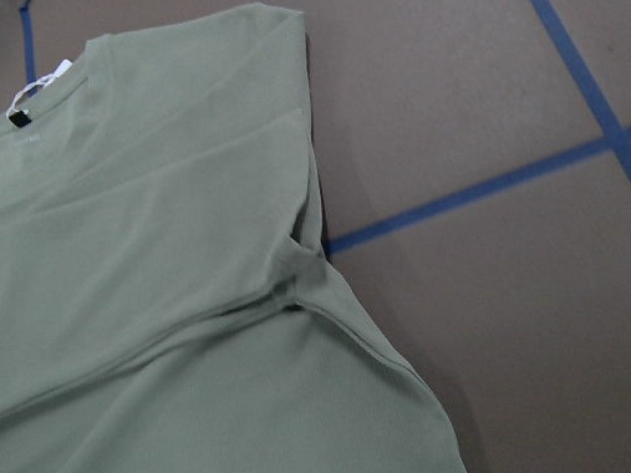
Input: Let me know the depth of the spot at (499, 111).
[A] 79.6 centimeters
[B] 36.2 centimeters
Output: B
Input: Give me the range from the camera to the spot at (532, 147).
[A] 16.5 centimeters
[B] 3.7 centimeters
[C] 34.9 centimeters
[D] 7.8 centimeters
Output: C
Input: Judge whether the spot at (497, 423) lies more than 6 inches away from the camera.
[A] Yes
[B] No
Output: A
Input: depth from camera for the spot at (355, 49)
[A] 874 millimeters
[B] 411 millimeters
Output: B
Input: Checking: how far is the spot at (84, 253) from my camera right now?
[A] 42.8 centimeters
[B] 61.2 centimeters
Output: A
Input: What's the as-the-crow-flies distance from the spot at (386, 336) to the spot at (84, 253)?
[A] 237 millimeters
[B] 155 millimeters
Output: A
